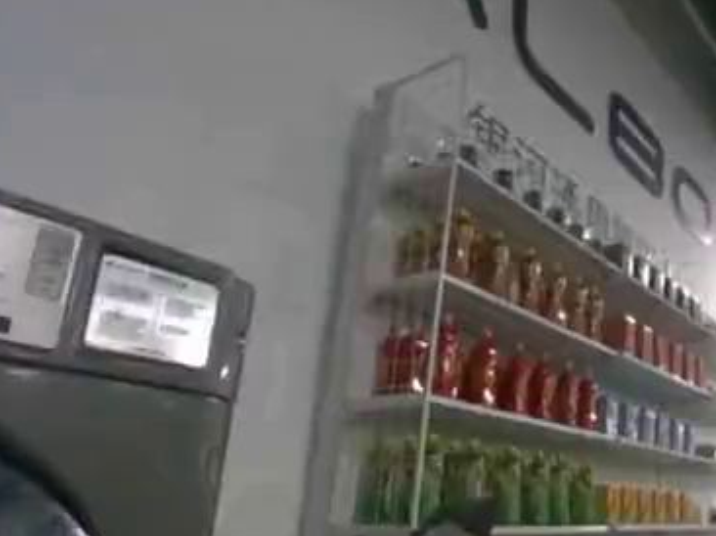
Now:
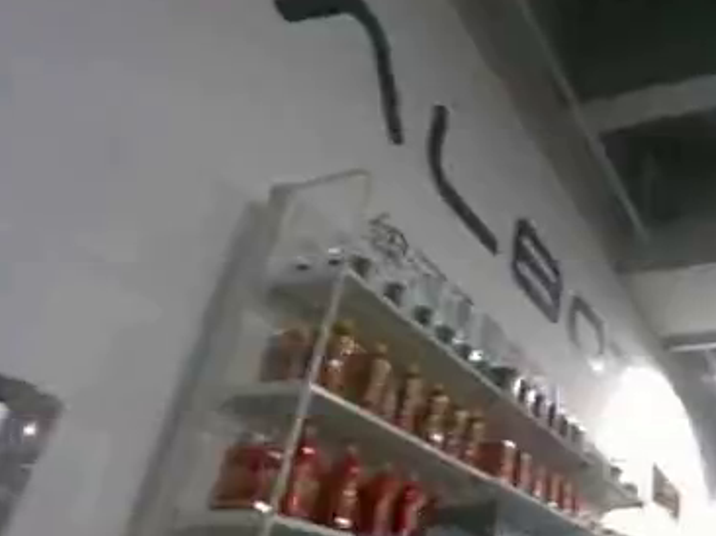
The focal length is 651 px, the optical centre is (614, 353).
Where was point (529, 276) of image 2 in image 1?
[629, 152]
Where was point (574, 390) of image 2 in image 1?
[686, 263]
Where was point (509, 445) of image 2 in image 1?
[630, 320]
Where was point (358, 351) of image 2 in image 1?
[479, 239]
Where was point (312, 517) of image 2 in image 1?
[462, 396]
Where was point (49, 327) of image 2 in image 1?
[216, 245]
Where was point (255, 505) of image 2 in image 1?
[412, 388]
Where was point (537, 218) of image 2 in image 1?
[629, 89]
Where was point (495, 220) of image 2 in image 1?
[588, 96]
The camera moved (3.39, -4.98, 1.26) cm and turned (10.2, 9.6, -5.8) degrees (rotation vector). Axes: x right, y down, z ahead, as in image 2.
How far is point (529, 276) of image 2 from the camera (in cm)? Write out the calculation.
Same point in image 1: (629, 152)
Lens distortion: small
With the camera's turn undone = (629, 152) rotated by (-10.2, -9.6, 5.8) degrees = (535, 270)
Shift in x = 535 - 529 = 6 px, too small to triangulate
Depth by eye: about 364.1 cm
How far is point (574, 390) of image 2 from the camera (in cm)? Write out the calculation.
Same point in image 1: (686, 263)
Lens distortion: small
With the camera's turn undone = (686, 263) rotated by (-10.2, -9.6, 5.8) degrees = (579, 382)
Shift in y = 382 - 390 = -8 px, too small to triangulate
Depth by eye: about 419.3 cm
